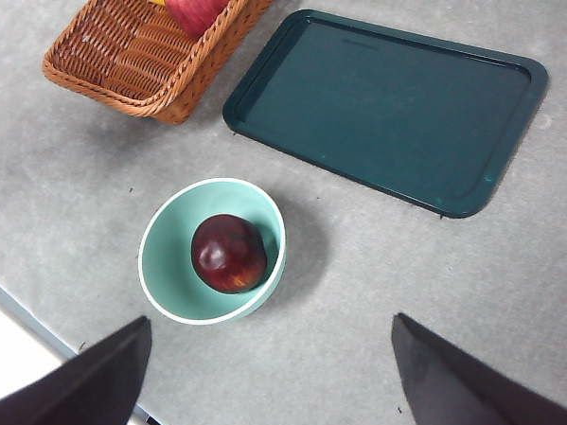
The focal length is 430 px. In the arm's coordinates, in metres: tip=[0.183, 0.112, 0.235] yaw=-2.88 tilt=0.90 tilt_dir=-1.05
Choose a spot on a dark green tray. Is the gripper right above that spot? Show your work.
Dark green tray: pixel (386, 104)
Where the gripper would land: (364, 404)
Offset right in the image ≈ 0.048 m
Offset up in the image ≈ 0.255 m
Image right, in the arm's axes = (cos(yaw), sin(yaw)) = (cos(-2.88), sin(-2.88)) = (-0.966, -0.259)
Image up, in the arm's axes = (-sin(yaw), cos(yaw)) = (0.259, -0.966)
Move = offset right × image right + offset up × image up = 0.048 × (-0.966, -0.259) + 0.255 × (0.259, -0.966) = (0.020, -0.259) m
Target = tip + move = (0.183, 0.112) + (0.020, -0.259) = (0.203, -0.147) m
Distance to move = √(0.020² + (-0.259)²) = 0.260 m
Lined up (within 0.02 m)? 0.260 ≥ 0.02, so no
